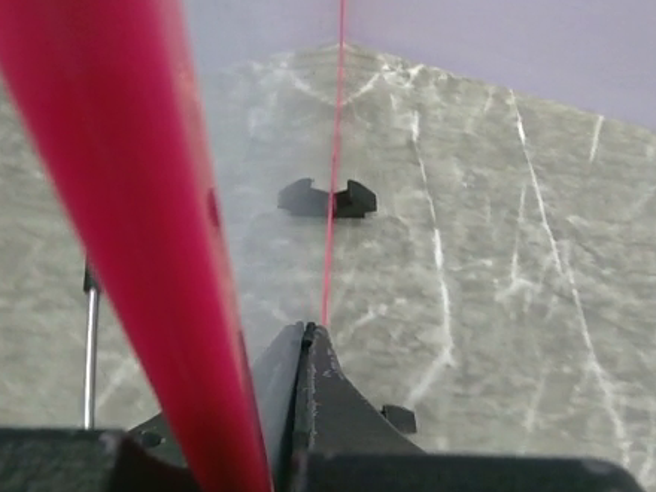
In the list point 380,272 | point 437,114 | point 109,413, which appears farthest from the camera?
point 437,114

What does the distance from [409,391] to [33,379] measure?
0.216 meters

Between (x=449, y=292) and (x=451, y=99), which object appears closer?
(x=449, y=292)

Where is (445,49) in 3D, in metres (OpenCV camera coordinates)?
(0.098, -0.165, 0.496)

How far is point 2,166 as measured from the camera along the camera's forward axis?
35.6 cm

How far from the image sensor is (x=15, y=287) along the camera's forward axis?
1.064ft

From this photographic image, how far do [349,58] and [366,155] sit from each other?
0.098 meters

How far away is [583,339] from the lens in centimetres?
41.7

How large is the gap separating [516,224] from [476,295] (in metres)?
0.078

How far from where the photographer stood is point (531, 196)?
1.537ft

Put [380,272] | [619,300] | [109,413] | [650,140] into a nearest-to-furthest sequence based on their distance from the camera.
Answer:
[109,413], [380,272], [619,300], [650,140]

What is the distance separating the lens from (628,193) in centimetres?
50.1

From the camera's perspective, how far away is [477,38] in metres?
0.482

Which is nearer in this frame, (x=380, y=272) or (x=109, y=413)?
(x=109, y=413)

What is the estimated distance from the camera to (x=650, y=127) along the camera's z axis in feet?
1.811

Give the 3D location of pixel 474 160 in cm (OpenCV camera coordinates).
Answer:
(11.7, -6.8, 47.0)

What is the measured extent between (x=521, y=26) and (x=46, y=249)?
38.8 cm

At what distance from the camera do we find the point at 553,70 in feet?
1.657

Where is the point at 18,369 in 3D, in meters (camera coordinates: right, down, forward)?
(-0.166, 0.066, 0.305)

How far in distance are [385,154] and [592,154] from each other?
198mm

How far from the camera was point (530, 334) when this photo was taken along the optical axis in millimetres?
406

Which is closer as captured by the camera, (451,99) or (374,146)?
(374,146)
